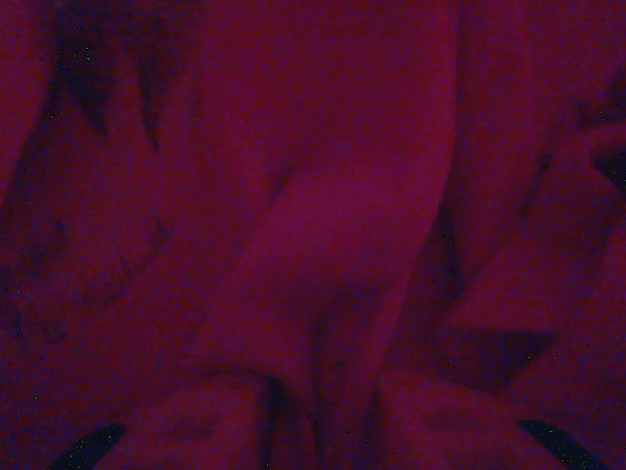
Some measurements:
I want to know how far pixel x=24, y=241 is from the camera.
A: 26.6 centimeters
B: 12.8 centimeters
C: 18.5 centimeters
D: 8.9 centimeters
D
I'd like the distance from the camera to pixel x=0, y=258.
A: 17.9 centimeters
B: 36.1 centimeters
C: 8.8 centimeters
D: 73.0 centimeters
C
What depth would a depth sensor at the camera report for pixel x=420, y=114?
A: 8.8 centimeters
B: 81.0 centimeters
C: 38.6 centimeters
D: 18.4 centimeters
A
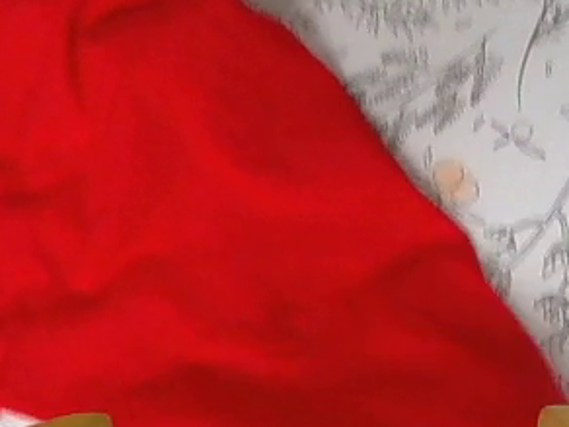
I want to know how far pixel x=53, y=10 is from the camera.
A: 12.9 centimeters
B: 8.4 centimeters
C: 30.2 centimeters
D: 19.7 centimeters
C
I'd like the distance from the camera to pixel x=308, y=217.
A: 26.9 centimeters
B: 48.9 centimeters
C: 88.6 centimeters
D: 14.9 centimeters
A
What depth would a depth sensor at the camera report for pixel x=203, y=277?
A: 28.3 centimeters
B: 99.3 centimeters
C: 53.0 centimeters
A
